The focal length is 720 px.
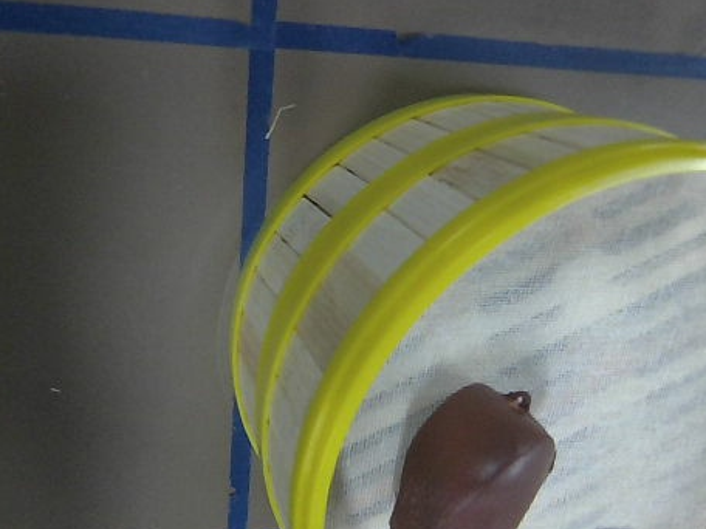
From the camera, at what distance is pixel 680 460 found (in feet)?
0.976

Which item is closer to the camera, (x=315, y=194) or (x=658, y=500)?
(x=315, y=194)

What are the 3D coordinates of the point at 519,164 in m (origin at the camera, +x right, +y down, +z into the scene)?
(0.049, -0.029, 0.215)

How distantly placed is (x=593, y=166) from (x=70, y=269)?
7.83 inches

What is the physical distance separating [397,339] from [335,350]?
2.2 cm

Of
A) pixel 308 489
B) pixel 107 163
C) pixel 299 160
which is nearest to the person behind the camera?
pixel 308 489

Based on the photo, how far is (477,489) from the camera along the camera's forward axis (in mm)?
222

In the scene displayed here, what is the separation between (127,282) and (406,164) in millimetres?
126

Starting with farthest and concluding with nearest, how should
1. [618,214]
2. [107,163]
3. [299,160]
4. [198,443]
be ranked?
[198,443] > [299,160] > [107,163] > [618,214]

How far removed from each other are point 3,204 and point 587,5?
254 mm

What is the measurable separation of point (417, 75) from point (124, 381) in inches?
7.10

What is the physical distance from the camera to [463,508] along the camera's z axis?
222 mm

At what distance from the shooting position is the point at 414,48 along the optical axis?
0.298m

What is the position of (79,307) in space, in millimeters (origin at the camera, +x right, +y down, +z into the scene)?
(-112, 17, 288)

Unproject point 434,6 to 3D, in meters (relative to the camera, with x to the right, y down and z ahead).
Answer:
(0.033, -0.104, 0.295)

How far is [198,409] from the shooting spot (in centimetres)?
32.0

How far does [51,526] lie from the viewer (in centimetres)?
31.6

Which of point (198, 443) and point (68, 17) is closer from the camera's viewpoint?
point (68, 17)

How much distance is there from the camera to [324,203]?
0.872 feet

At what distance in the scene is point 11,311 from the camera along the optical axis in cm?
28.0

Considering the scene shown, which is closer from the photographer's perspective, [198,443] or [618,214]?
[618,214]

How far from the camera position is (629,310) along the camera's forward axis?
26.5 cm

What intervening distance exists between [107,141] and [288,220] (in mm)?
75
